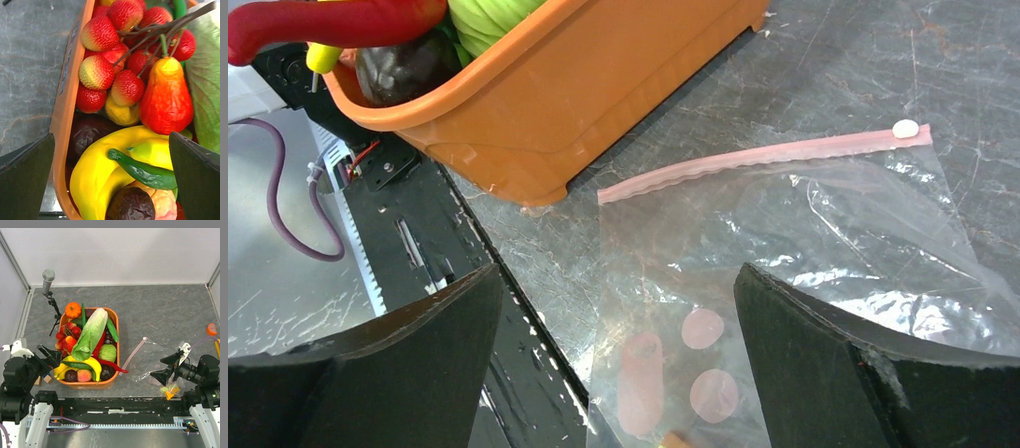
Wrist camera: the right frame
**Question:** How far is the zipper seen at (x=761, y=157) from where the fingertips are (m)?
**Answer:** Distance from the claw tips to the zipper seen at (x=761, y=157) is estimated at 0.226m.

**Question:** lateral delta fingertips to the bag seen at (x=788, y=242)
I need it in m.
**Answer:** Compared with the fingertips, the bag seen at (x=788, y=242) sits off to the side by 0.125m to the right.

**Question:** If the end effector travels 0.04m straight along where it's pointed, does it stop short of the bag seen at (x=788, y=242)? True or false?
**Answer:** true

